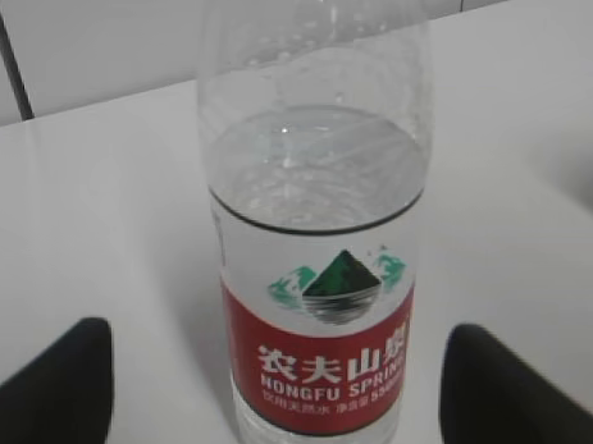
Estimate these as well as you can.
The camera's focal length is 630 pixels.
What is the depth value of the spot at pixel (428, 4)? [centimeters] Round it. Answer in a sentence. Seen from the camera, the spot at pixel (428, 4) lies at a depth of 58 centimeters.
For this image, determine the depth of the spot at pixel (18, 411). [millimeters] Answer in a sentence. The distance between the lens and the spot at pixel (18, 411) is 83 millimeters.
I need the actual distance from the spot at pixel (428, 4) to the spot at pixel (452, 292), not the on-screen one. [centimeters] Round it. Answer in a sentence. The vector from the spot at pixel (428, 4) to the spot at pixel (452, 292) has a length of 36 centimeters.
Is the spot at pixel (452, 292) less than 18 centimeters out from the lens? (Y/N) N
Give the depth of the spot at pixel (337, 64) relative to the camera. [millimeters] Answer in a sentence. The spot at pixel (337, 64) has a depth from the camera of 510 millimeters.
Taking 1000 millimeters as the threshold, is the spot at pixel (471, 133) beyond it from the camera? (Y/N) N
